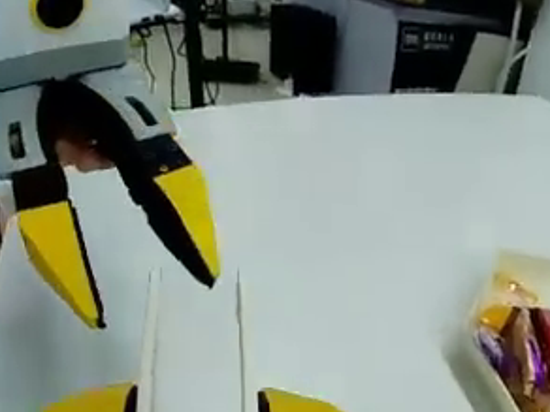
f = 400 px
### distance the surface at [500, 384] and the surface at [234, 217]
Close to 30.1 centimetres.

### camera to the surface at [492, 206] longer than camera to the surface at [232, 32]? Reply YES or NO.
NO

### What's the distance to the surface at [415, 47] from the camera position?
Around 205.5 centimetres.

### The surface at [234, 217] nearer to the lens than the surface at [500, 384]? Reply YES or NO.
NO

